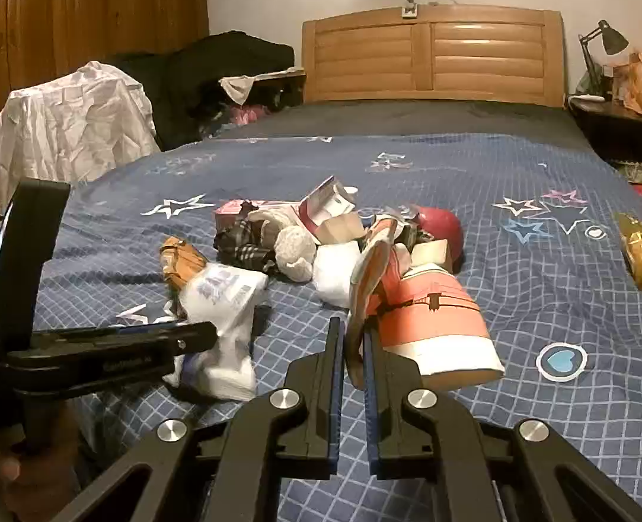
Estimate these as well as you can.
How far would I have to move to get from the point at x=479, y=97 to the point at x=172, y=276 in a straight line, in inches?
approx. 71.9 in
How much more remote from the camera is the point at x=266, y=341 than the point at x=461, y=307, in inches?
approx. 5.7 in
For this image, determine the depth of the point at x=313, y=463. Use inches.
approx. 2.7 in
